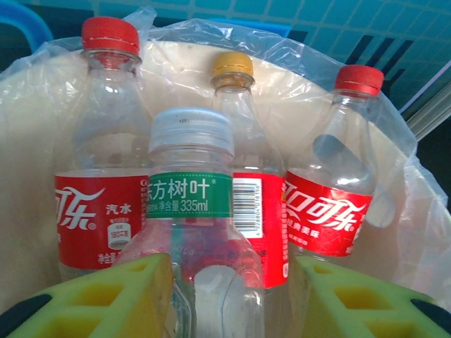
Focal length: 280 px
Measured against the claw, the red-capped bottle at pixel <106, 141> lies left.
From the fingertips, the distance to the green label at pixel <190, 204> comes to three centimetres.
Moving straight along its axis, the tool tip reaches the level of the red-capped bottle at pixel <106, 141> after seven centimetres.
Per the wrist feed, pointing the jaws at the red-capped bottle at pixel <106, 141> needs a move up.
